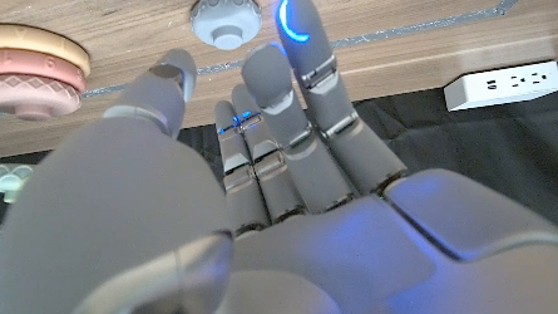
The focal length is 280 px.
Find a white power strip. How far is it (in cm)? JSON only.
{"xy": [500, 86], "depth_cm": 45.5}
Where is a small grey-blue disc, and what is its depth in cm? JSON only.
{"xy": [225, 19], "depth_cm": 22.2}
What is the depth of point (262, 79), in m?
0.110
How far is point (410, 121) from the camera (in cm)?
53.8
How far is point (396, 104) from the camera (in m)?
0.545
